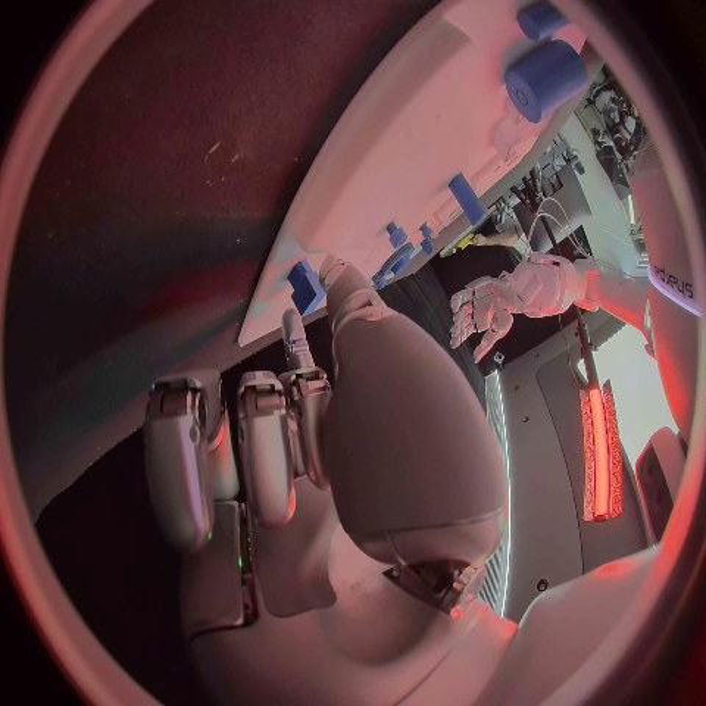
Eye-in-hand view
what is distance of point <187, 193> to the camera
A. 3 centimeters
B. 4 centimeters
B
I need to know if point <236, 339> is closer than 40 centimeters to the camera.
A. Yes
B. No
A
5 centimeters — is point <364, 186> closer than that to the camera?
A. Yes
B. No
B
